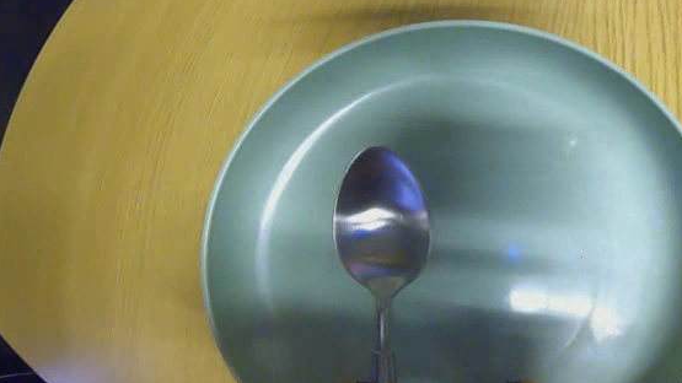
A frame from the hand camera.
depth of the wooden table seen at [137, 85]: 0.243 meters
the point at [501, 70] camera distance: 0.148 meters
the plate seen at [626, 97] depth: 0.121 meters
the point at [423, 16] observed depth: 0.186 meters
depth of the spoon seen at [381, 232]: 0.148 meters
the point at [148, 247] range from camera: 0.204 meters
